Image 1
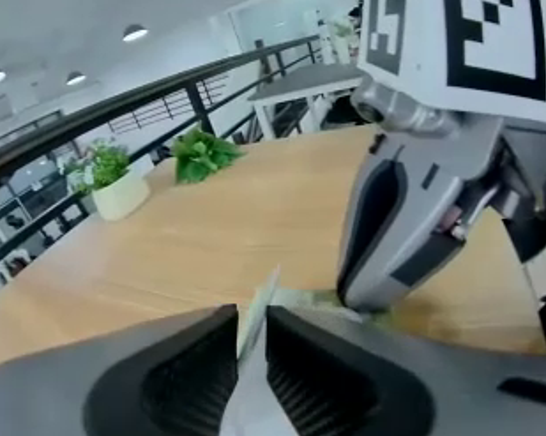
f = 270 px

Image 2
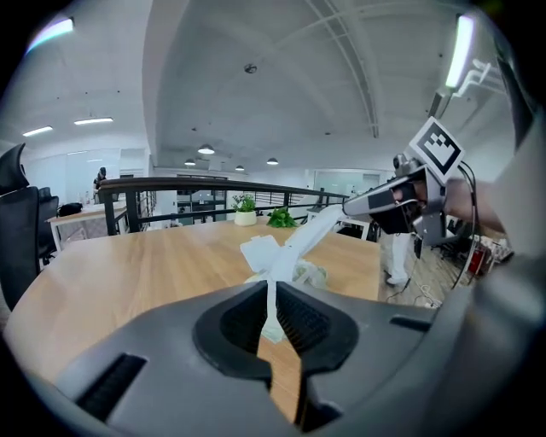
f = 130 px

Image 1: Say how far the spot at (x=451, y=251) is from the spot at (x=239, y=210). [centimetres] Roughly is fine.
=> 33 cm
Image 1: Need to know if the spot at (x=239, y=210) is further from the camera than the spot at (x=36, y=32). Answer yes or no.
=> No
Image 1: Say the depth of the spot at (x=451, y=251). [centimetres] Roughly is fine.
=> 13 cm
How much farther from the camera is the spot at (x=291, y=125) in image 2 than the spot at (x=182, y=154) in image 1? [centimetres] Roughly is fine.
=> 327 cm
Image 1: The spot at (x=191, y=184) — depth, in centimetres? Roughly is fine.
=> 58 cm
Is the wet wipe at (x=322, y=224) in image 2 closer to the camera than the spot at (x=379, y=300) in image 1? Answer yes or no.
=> No
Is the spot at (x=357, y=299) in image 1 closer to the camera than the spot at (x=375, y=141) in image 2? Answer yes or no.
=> Yes
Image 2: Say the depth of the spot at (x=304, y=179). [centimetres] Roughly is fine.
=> 551 cm
